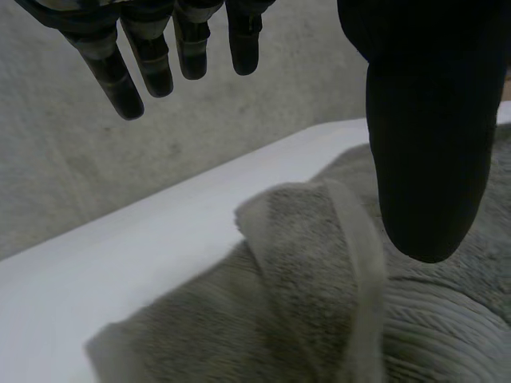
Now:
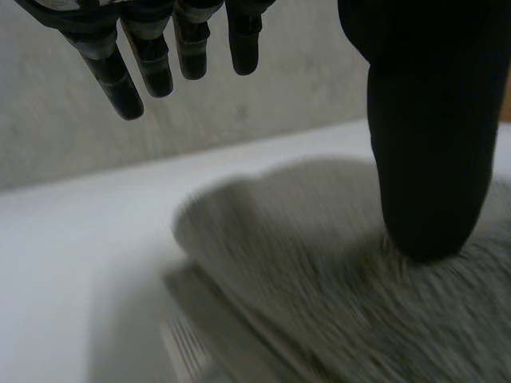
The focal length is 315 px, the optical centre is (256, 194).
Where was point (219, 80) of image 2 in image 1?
[143, 124]
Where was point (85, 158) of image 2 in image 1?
[7, 235]
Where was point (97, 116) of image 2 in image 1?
[12, 186]
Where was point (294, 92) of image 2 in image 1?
[223, 121]
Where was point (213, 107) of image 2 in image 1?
[143, 151]
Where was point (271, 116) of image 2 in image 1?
[205, 149]
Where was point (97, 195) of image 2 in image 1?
[25, 275]
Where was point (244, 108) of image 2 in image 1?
[176, 145]
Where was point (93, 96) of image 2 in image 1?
[3, 166]
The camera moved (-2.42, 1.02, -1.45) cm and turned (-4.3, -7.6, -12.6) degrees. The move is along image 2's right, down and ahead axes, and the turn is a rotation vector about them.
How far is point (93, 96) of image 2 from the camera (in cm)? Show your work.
Same point in image 1: (3, 166)
Lens distortion: small
With the camera's turn undone = (3, 166) rotated by (4.3, 7.6, 12.6) degrees = (75, 99)
Parallax in x = 75 - 93 = -18 px
Pixels from centre = 75 - 256 = -181 px
Depth = (focal length * move right - pixels from centre * move ahead) / parallax = (315 * (-2.42) - (-181) * (-1.45)) / (-18) = (-762.3 - 262.45) / (-18) = -1024.75 / (-18) = 56.9 cm
